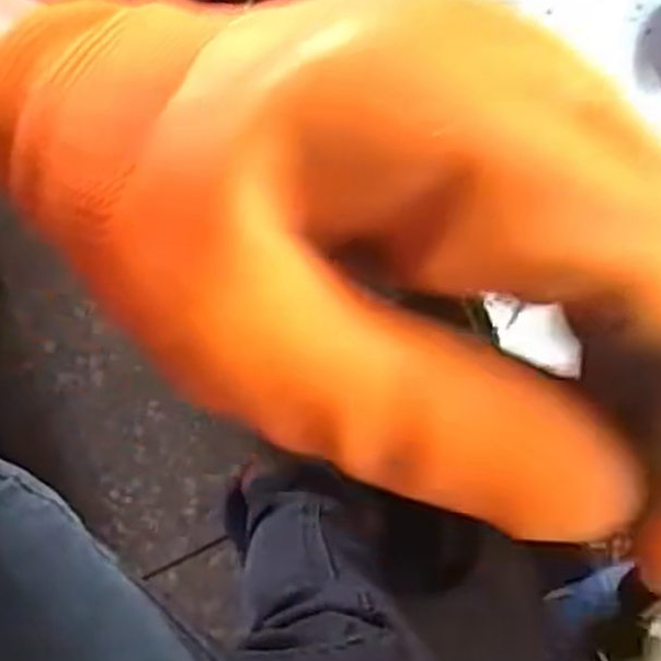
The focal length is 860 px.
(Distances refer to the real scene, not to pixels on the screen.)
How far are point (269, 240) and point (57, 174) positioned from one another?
0.179 feet

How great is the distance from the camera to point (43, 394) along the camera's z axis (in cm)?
93.6

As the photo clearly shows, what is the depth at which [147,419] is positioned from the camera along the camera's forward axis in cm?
94.2

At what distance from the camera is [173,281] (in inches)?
5.69

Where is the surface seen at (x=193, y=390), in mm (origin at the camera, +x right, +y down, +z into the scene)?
(-25, 11, 153)

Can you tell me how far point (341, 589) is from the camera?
53.3 centimetres

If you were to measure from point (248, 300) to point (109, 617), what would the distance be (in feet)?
0.877

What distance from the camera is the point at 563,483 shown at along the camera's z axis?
0.135 metres

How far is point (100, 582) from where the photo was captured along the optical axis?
36.9 centimetres

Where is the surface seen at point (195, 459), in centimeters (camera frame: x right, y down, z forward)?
(-15.1, 14.3, 93.7)

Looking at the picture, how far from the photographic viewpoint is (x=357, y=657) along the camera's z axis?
460 millimetres

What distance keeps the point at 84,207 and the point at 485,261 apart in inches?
2.99

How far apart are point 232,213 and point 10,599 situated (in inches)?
10.70

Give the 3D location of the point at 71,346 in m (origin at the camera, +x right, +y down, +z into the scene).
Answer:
(-0.298, 0.020, 0.961)

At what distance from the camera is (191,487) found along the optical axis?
0.931 metres

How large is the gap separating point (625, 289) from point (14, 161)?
12.5cm

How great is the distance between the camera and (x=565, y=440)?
0.135m
